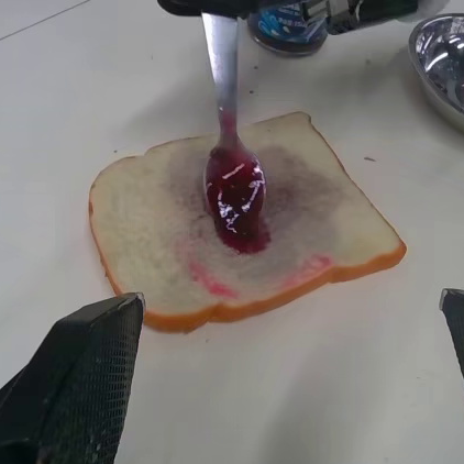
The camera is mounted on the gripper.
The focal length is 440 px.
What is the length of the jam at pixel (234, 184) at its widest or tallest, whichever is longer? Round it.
0.05m.
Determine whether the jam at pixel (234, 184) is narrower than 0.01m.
No.
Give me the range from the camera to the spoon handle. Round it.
0.17m.
